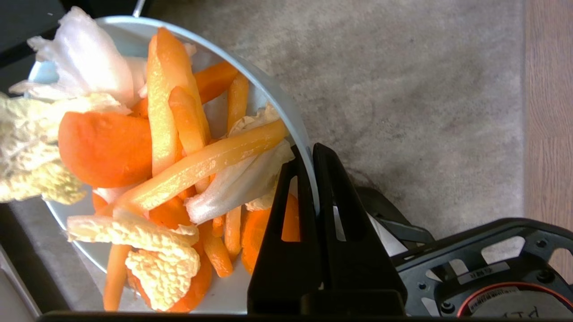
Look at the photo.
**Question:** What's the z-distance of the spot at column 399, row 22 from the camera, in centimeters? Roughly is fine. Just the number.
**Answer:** 63

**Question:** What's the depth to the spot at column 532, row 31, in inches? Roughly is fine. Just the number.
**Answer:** 23

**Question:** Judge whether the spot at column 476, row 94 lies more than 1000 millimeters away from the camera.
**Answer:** No.

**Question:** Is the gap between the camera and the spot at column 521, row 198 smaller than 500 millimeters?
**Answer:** No.

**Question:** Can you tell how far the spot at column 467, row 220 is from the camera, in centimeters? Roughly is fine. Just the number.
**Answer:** 77

